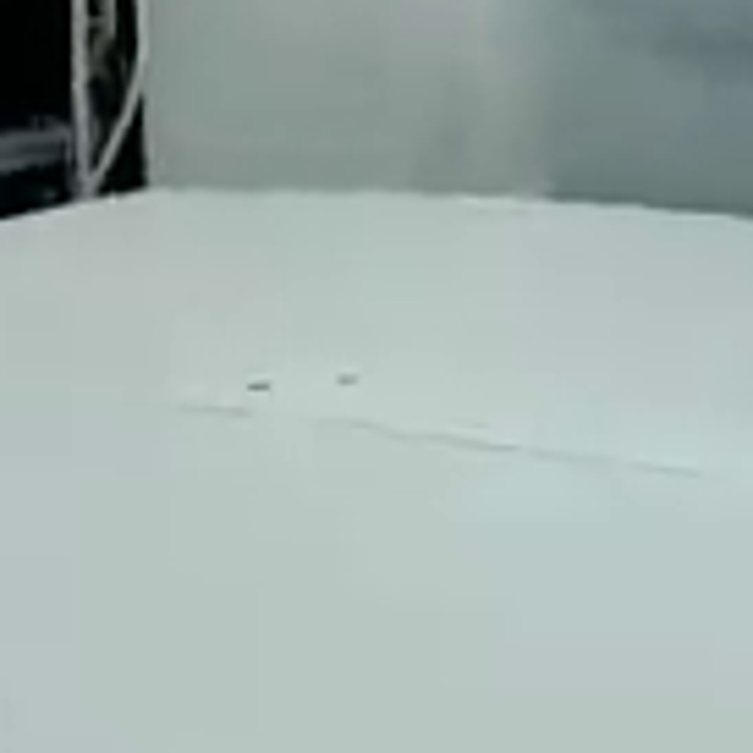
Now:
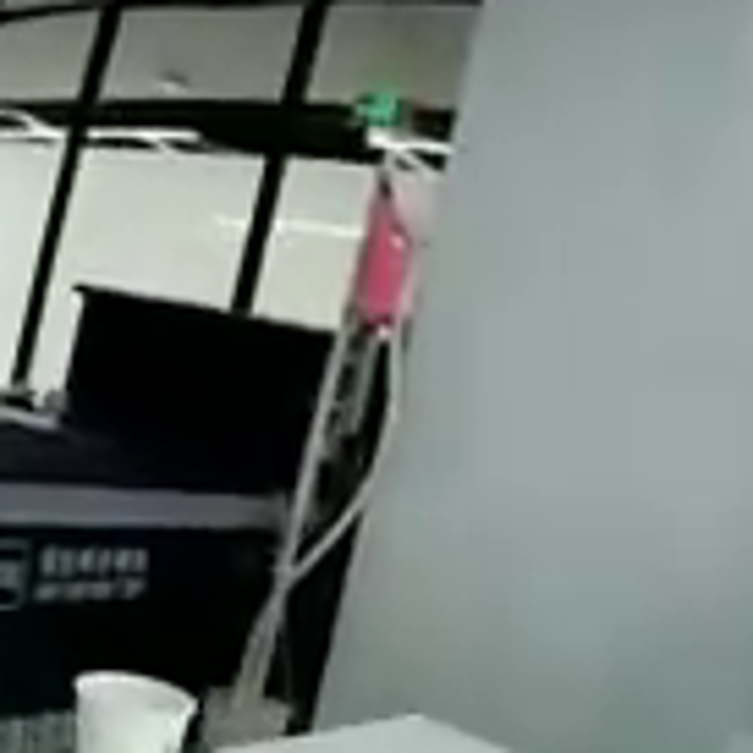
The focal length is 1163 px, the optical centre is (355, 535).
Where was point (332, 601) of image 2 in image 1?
hidden
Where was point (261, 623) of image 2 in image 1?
hidden
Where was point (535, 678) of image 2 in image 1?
hidden
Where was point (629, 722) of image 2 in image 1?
hidden
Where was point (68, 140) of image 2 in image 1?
out of view
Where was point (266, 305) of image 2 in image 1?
out of view
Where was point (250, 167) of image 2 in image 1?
out of view
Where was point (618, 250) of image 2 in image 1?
out of view
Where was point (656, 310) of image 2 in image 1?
out of view
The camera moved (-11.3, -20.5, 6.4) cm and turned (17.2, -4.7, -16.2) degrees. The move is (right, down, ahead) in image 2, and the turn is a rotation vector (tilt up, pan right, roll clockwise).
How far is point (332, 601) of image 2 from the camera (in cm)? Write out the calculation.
Match in image 1: hidden, so can't triangulate
Depth ≈ 288.9 cm
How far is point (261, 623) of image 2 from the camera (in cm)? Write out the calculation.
Match in image 1: hidden, so can't triangulate
Depth ≈ 276.0 cm
